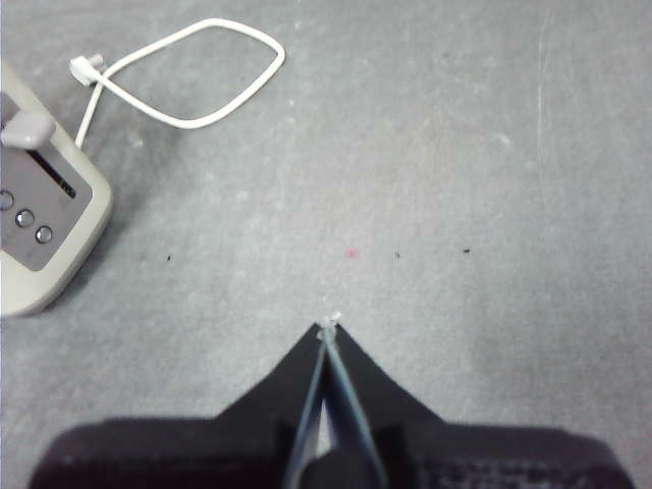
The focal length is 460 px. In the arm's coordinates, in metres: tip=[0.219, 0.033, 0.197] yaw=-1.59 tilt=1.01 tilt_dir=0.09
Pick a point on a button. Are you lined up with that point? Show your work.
Button: at (6, 201)
Spot straight below the gripper: (381, 464)
Error right in the picture ≈ -0.239 m
Error up in the picture ≈ 0.148 m
Picture right, in the arm's axes = (cos(yaw), sin(yaw)) = (cos(-1.59), sin(-1.59)) = (-0.019, -1.000)
Picture up, in the arm's axes = (-sin(yaw), cos(yaw)) = (1.000, -0.019)
Move = error right × picture right + error up × picture up = -0.239 × (-0.019, -1.000) + 0.148 × (1.000, -0.019) = (0.153, 0.236) m
New position = tip + move = (0.219, 0.033) + (0.153, 0.236) = (0.372, 0.269) m
Length of the move = √(0.153² + 0.236²) = 0.281 m
Lined up (within 0.02 m)? 0.281 ≥ 0.02, so no
